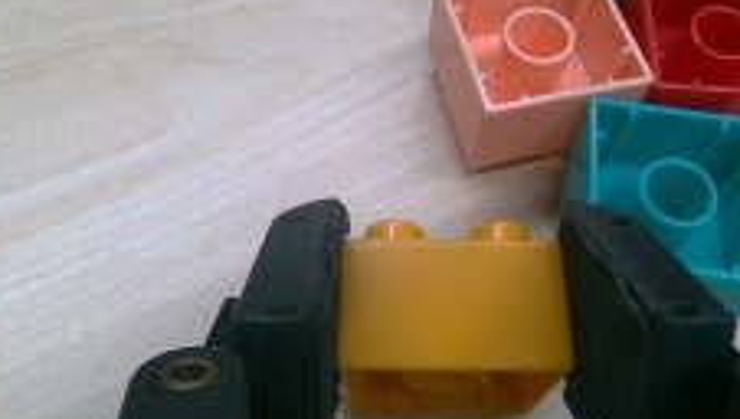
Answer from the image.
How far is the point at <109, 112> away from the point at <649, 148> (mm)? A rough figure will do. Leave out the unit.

108

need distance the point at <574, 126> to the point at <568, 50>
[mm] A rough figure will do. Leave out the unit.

14

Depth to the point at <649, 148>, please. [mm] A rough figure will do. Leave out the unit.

127

